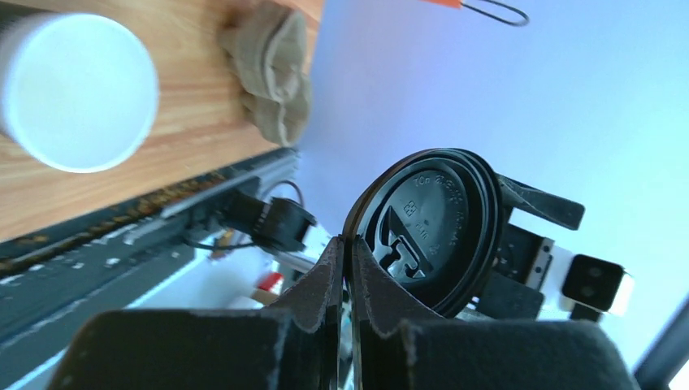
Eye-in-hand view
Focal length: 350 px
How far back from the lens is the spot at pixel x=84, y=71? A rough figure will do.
19 cm
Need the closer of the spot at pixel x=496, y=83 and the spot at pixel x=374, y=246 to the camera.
The spot at pixel x=374, y=246
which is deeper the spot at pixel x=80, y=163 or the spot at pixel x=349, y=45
The spot at pixel x=349, y=45
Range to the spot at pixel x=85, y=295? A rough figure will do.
38 cm
